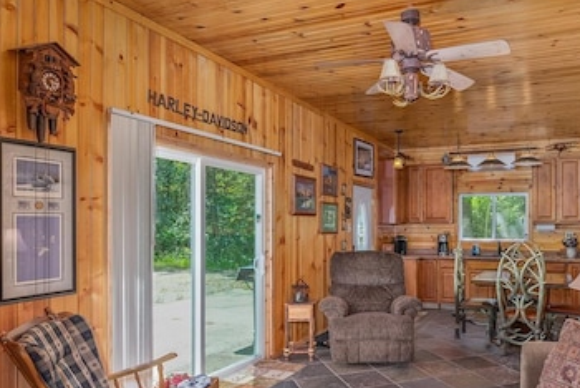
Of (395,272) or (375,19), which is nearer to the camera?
(375,19)

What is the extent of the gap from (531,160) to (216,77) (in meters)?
4.35

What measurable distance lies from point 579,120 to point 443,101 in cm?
191

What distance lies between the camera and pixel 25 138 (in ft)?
8.20

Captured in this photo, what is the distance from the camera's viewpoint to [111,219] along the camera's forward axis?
2.87m

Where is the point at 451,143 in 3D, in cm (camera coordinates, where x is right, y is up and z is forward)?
(262, 80, 698)

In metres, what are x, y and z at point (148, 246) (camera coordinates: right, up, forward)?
(-0.89, -0.36, 3.08)

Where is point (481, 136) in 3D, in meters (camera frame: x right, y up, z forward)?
(2.93, 0.86, 6.52)

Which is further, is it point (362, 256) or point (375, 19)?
point (362, 256)

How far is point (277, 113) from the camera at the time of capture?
15.0 feet

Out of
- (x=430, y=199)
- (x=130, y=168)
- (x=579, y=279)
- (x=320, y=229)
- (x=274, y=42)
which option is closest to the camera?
(x=579, y=279)

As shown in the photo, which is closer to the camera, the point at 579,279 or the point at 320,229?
the point at 579,279

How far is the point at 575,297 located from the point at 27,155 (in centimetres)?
585

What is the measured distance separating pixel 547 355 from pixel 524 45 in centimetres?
231

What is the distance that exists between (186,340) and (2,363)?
1.42 metres

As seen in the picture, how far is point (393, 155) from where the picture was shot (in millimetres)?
7138

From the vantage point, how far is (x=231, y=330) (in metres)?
4.06

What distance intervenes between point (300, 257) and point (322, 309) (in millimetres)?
804

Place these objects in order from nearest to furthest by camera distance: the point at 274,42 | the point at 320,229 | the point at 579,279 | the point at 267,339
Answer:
the point at 579,279 → the point at 274,42 → the point at 267,339 → the point at 320,229

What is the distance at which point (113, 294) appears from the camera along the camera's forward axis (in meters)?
2.85

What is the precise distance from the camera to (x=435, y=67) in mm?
2577

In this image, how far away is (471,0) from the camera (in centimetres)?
268

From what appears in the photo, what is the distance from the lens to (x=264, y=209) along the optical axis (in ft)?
14.3
